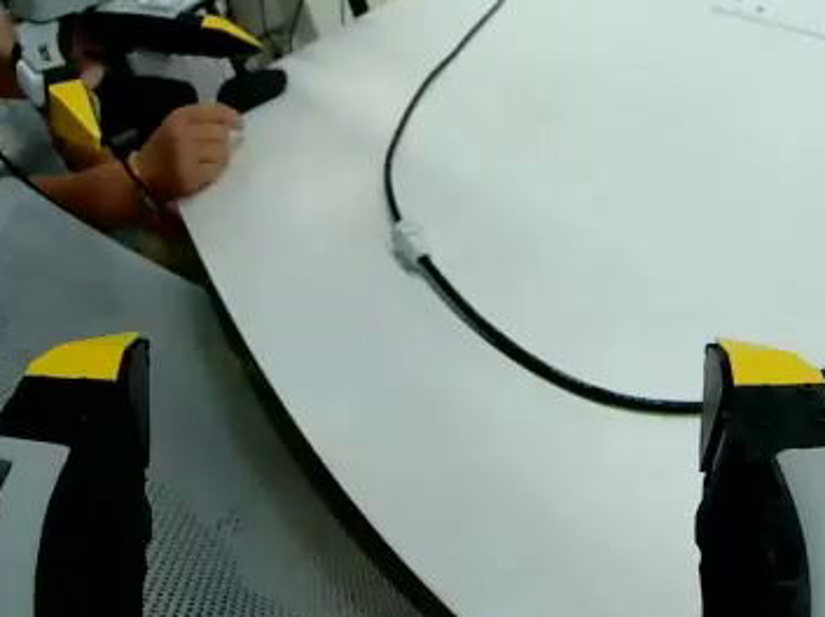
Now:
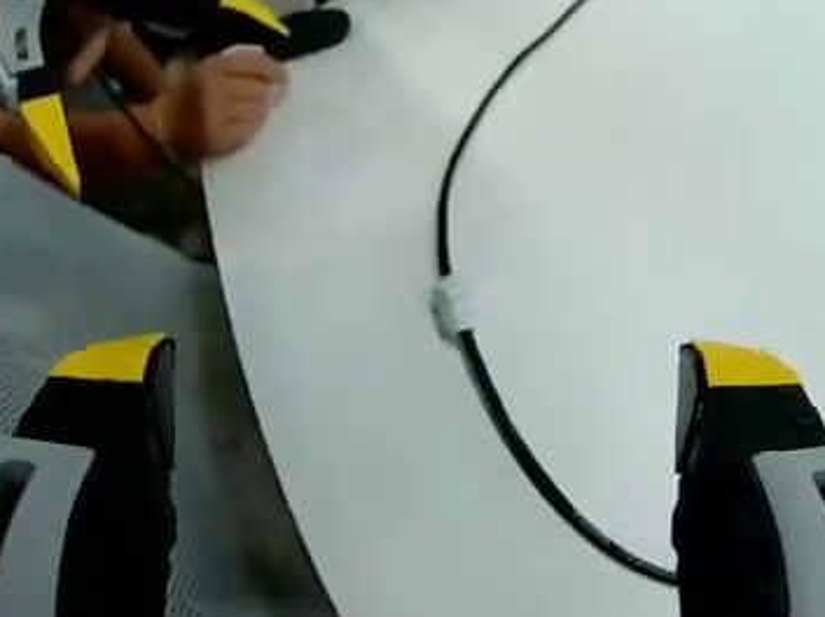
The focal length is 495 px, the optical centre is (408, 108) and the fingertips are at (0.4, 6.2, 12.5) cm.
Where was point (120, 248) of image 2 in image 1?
[121, 266]
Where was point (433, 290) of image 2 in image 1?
[392, 238]
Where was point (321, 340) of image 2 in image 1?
[307, 302]
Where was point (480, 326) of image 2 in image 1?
[436, 258]
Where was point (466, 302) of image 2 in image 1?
[420, 236]
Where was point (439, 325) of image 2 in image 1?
[403, 262]
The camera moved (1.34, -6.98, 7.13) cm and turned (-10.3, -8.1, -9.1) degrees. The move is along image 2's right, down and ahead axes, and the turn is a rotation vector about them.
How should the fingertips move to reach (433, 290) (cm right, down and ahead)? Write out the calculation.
Same point in image 1: (392, 238)
Lens distortion: small
Corrected for the turn = (392, 238) rotated by (10.3, 8.1, 9.1) degrees = (449, 148)
Disparity in y = 148 - 290 = -142 px
Pixels from centre = 148 - 108 = 40 px
Depth = (focal length × move down - pixels from centre × move ahead) / disparity = (495 × (-6.98) - 40 × 7.13) / (-142) = (-3455.1 - 285.2) / (-142) = -3740.3 / (-142) = 26.3 cm
Right of the camera ≈ 1.4 cm
Down from the camera ≈ 10.2 cm
Offset = (right, down, depth) - fingertips = (1.4, 10.2, 26.3) - (0.4, 6.2, 12.5) = (1.0, 4.0, 13.8) cm
If I closed now, would that point be between the fingertips? no
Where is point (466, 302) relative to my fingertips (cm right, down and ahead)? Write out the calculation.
Same point in image 1: (420, 236)
Lens distortion: small
Corrected for the turn = (420, 236) rotated by (10.3, 8.1, 9.1) degrees = (476, 151)
Disparity in y = 151 - 302 = -151 px
Pixels from centre = 151 - 108 = 43 px
Depth = (focal length × move down - pixels from centre × move ahead) / disparity = (495 × (-6.98) - 43 × 7.13) / (-151) = (-3455.1 - 306.59) / (-151) = -3761.69 / (-151) = 24.9 cm
Right of the camera ≈ 3.1 cm
Down from the camera ≈ 10.4 cm
Offset = (right, down, depth) - fingertips = (3.1, 10.4, 24.9) - (0.4, 6.2, 12.5) = (2.7, 4.2, 12.4) cm
If I closed now, would that point be between the fingertips? no
